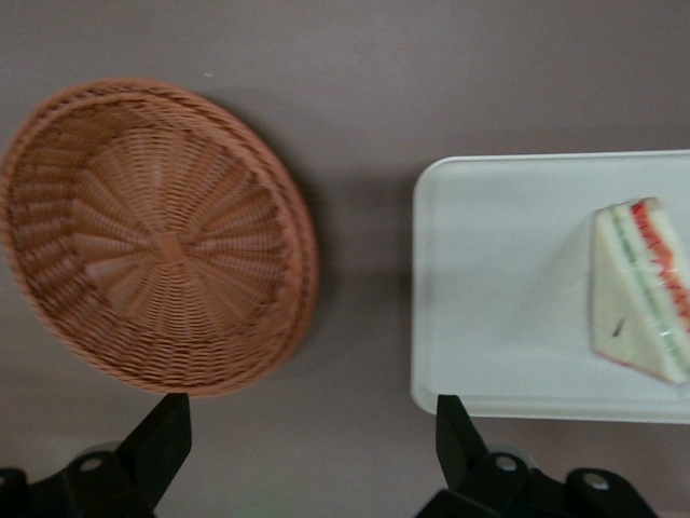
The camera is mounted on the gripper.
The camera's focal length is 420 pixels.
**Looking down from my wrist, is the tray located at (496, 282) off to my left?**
No.

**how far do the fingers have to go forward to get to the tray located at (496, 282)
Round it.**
Around 0.23 m.

